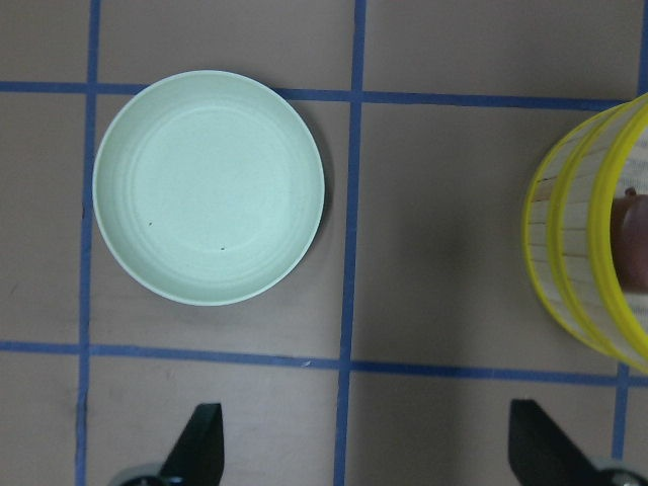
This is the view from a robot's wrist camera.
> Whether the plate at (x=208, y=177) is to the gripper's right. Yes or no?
no
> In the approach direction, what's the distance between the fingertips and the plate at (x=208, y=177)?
27.0 centimeters.
